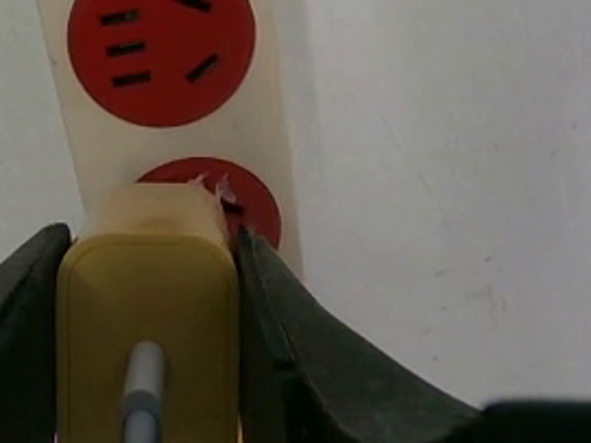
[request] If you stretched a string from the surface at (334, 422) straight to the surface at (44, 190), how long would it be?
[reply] around 15.0 cm
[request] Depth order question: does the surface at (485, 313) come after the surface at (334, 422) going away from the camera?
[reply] yes
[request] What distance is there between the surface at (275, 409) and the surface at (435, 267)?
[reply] around 15.6 cm
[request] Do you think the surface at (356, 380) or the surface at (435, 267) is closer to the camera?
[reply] the surface at (356, 380)
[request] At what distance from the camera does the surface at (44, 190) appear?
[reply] around 20.5 cm
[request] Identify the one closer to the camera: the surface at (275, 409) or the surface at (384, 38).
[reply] the surface at (275, 409)
